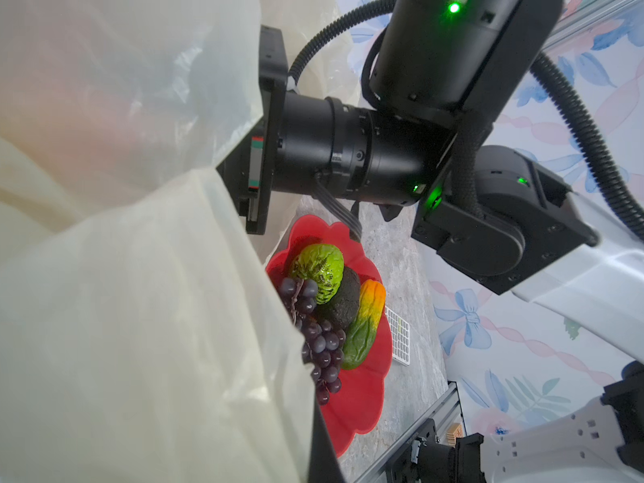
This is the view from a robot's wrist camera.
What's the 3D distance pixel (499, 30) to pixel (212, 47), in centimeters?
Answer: Taking depth into account, pixel (499, 30) and pixel (212, 47) are 11.4 cm apart.
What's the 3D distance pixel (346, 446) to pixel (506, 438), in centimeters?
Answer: Taking depth into account, pixel (346, 446) and pixel (506, 438) are 22.7 cm apart.
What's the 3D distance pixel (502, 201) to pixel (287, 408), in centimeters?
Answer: Taking depth into account, pixel (502, 201) and pixel (287, 408) are 14.6 cm apart.
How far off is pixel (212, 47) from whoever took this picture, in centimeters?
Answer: Along the camera's viewing axis, pixel (212, 47) is 7.9 cm out.
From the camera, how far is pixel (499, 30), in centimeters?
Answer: Looking through the camera, pixel (499, 30) is about 11.8 cm away.
